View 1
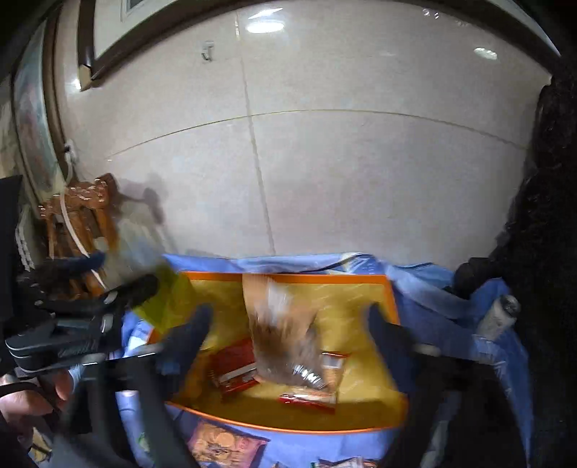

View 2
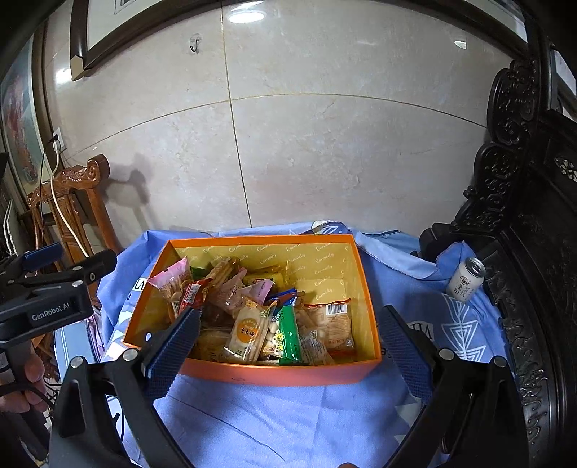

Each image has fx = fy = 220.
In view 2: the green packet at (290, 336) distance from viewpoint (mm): 255
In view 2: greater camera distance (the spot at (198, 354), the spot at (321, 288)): spot at (321, 288)
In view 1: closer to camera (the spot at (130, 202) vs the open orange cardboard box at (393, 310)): open orange cardboard box at (393, 310)
